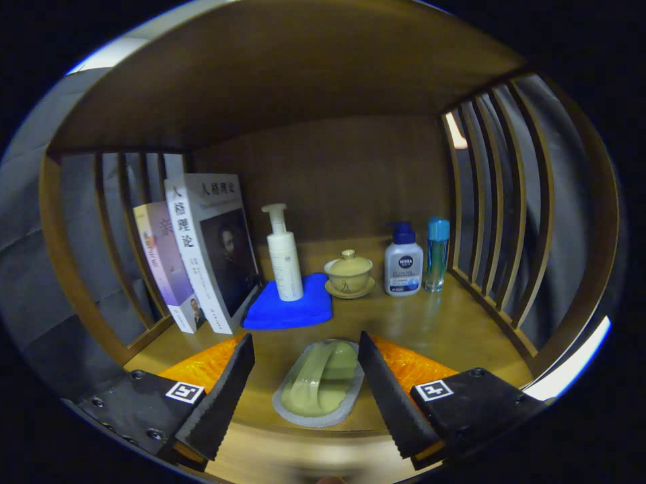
Q: Who's farther from the camera here, the wooden countertop at [412, 326] or the saucer at [366, 290]?
A: the saucer
Q: How far back from the lens is the white pump bottle at [284, 255]? Round it.
A: 13 inches
Q: Let me know whether the blue cloth at [291, 306] is farther from the camera than 20 inches. True or false?
A: false
Q: Depth estimate for the blue-capped bottle at [437, 252], please. Round it.
A: 13 inches
Q: Figure out the depth difference between the blue pump at [403, 264] and the closer green slipper at [321, 384]
Round it.
A: 7 inches
Q: Range to the spot at pixel [226, 99]? Round it.
A: 8 inches
Q: Range to the spot at pixel [158, 270]? Round it.
A: 10 inches
